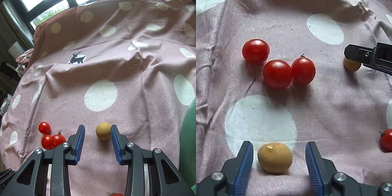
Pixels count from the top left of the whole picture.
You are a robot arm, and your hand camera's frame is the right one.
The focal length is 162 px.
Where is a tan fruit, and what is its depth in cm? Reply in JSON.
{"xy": [275, 157], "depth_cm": 11.7}
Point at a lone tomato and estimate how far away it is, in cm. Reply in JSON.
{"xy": [391, 140], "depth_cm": 15.8}
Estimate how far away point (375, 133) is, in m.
0.18
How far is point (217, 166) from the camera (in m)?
0.11
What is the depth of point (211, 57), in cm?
12.7
